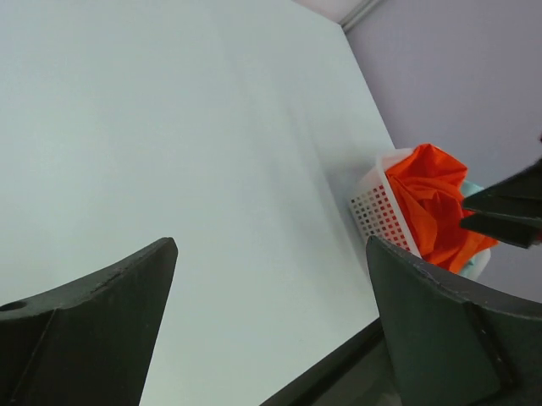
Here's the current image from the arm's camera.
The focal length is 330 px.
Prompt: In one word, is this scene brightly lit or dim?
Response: Dim

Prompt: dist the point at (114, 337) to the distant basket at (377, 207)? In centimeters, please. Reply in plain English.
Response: Close to 49.0 cm.

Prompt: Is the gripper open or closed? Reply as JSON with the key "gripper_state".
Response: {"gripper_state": "open"}

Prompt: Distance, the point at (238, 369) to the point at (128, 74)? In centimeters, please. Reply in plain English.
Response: About 36.8 cm apart.

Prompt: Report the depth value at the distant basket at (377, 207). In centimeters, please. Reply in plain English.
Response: Looks like 53.3 cm.

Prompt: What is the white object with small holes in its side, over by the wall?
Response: a plastic basket

